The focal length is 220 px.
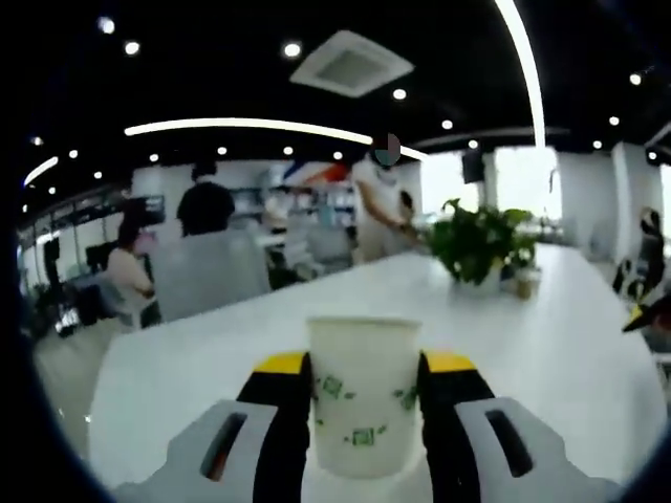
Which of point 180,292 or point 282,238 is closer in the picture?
point 180,292

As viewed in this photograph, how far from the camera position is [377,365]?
0.336 ft

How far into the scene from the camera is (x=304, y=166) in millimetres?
5341

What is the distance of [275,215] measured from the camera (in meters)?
4.48

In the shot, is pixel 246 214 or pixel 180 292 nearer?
pixel 180 292

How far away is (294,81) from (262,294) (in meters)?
2.24

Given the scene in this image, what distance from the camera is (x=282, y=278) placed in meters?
2.58

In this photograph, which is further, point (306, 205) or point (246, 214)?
point (306, 205)

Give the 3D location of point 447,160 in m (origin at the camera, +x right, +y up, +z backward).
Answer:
(2.336, 2.555, -5.165)

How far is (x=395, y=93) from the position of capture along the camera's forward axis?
2.23 metres

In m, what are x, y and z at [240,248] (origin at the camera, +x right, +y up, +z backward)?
(-0.443, 0.034, -0.758)

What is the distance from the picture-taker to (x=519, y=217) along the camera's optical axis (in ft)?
1.81

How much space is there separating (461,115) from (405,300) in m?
4.32

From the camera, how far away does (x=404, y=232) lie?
1.31m

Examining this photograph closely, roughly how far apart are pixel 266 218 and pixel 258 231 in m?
0.34

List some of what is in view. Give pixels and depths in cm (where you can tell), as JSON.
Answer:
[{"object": "white paper cup", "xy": [362, 393], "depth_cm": 9.9}, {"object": "potted green plant", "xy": [478, 241], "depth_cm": 53.5}, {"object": "white table", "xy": [546, 345]}]

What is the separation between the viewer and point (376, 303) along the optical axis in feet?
2.20

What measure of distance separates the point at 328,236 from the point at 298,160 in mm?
3395
